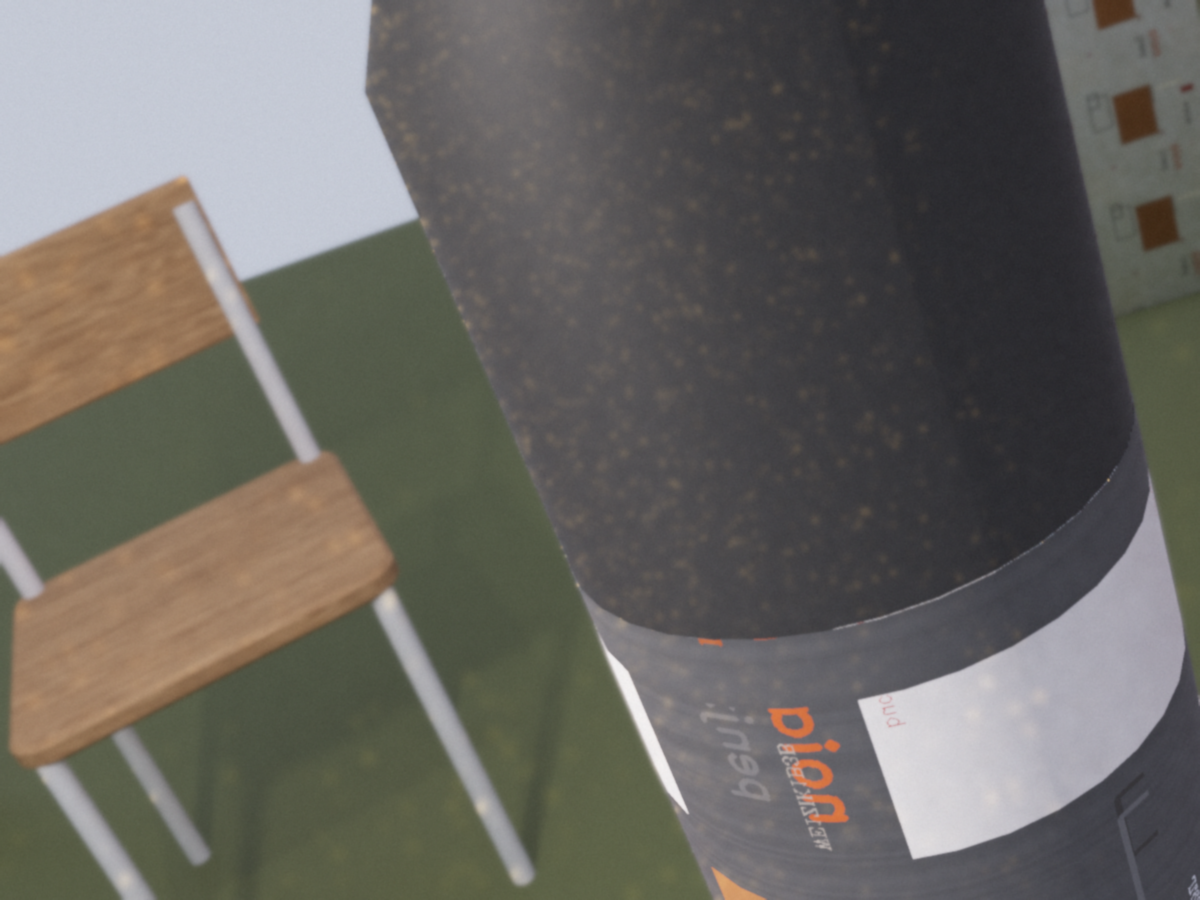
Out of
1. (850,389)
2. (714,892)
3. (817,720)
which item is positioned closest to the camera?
(850,389)

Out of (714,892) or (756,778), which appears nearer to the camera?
(756,778)

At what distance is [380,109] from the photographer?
0.609 feet

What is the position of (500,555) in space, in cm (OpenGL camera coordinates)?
(-16.8, -17.8, -251.1)

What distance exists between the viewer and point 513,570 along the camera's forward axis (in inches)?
96.46

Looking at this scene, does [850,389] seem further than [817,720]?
No

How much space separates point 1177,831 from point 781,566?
0.084 meters

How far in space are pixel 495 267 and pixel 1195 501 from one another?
1953mm

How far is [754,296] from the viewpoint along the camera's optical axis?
17.0 cm

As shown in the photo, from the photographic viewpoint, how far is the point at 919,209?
16.9 cm

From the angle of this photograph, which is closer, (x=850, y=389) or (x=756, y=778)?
(x=850, y=389)

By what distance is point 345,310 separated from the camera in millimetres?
4036

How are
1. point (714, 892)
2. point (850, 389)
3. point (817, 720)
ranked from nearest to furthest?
point (850, 389), point (817, 720), point (714, 892)

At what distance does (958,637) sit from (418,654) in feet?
4.833

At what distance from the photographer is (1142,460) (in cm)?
21.0

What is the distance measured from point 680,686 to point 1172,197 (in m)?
2.387

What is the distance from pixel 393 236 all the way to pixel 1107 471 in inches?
174.34

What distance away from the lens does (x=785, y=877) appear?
0.220m

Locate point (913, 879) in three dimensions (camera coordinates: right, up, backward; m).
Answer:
(0.044, -0.061, -0.210)

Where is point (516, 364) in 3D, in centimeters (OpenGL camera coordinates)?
(-1.1, 1.1, -19.2)

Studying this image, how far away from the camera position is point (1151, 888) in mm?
220

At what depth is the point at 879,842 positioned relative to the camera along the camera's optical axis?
0.207 meters

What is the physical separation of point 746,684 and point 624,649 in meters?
0.023
